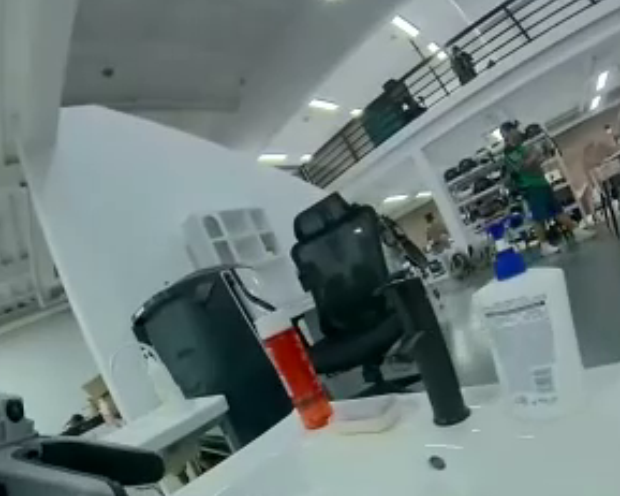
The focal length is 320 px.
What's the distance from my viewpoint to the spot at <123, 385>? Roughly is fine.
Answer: 1.4 m.
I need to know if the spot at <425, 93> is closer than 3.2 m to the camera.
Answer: No.
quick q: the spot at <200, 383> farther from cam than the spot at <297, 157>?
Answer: No.
